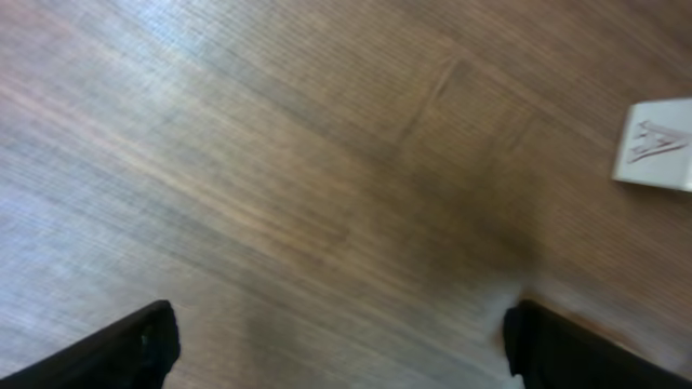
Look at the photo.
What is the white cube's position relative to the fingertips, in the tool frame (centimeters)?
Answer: Right by 11.2 centimeters; up by 3.0 centimeters; forward by 4.8 centimeters.
